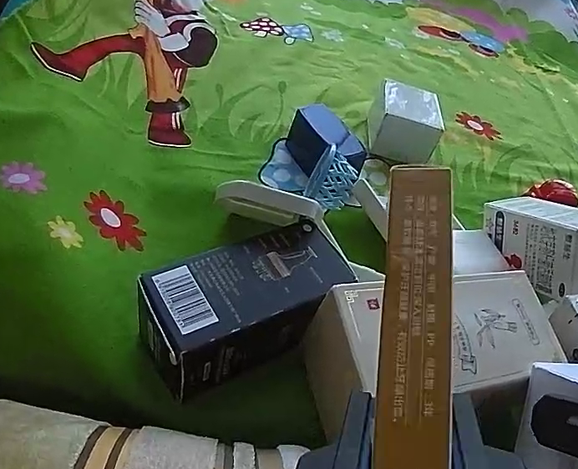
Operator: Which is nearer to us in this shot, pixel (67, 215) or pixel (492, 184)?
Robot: pixel (67, 215)
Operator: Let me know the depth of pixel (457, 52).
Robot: 484 millimetres
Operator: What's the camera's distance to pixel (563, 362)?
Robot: 189 millimetres
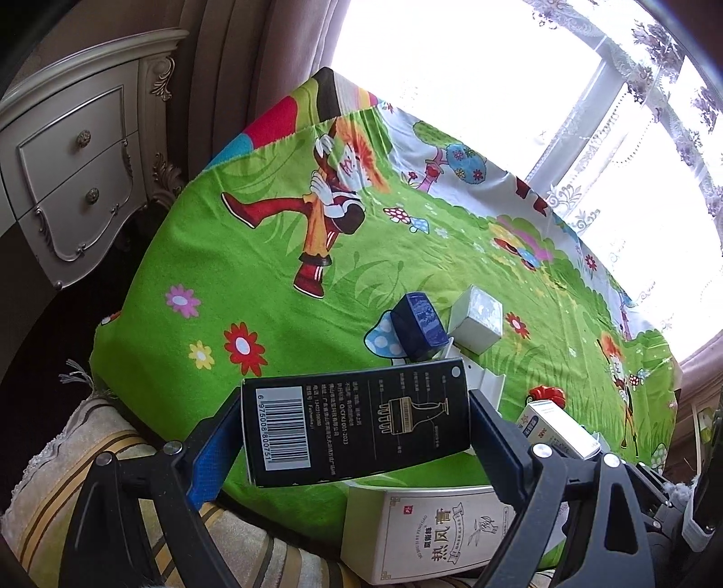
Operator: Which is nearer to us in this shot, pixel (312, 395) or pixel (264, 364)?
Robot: pixel (312, 395)
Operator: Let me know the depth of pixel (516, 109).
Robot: 417 millimetres
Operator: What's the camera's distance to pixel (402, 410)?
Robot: 92 millimetres
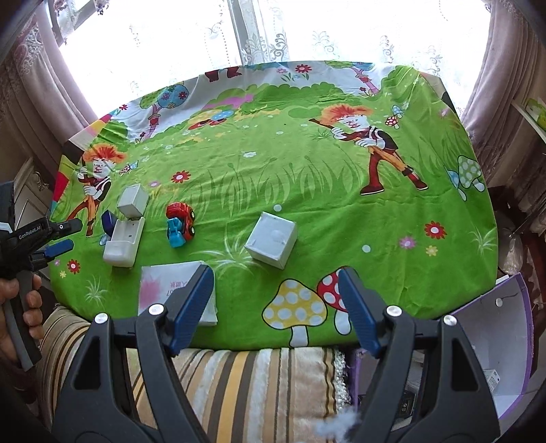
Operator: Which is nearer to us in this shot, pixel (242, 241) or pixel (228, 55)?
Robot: pixel (242, 241)
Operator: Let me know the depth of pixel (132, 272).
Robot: 241 millimetres
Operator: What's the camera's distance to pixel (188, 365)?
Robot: 141 millimetres
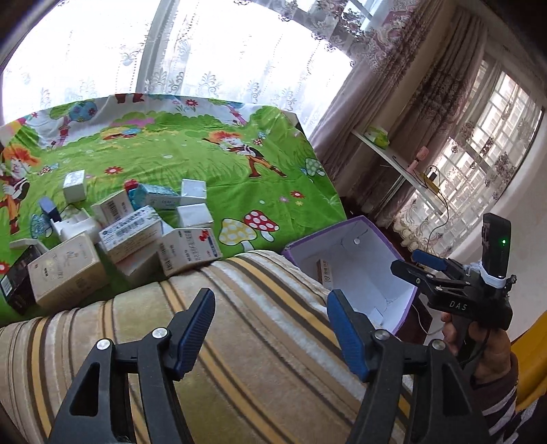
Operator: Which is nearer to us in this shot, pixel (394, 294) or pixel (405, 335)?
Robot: pixel (394, 294)
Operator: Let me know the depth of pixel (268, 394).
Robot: 107 millimetres
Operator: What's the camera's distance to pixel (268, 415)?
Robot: 95 millimetres
